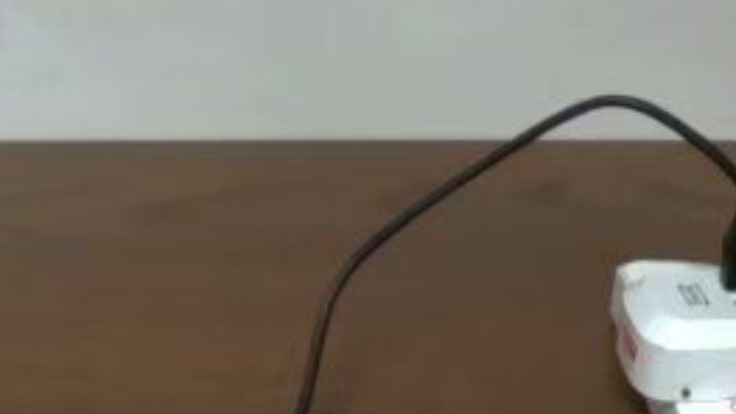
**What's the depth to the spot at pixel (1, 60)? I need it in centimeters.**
60.9 centimeters

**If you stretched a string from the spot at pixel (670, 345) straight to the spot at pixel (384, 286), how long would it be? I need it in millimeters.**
174 millimeters

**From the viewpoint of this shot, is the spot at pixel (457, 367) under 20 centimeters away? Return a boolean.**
false

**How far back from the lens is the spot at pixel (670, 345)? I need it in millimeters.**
319 millimeters

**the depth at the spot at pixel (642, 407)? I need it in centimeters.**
36.9 centimeters

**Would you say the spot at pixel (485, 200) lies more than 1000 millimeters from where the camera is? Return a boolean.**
false

